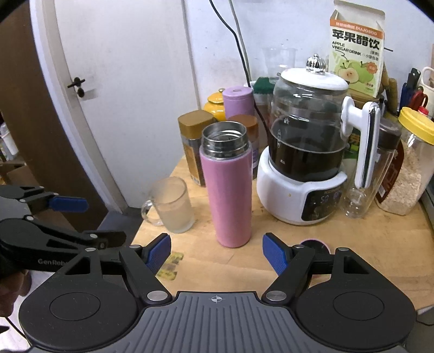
**Tell me how far into the scene the bottle located at [228, 194] sits, measured from the camera. Give it in metres.**
That's 0.250m.

**Please work out how wide the bottle located at [228, 194] is. Give it in metres.**
Looks like 0.058m.

**How far away from the viewer does the vinegar-drink carton located at [356, 49] sit, in metres?**
Looks like 0.229m.

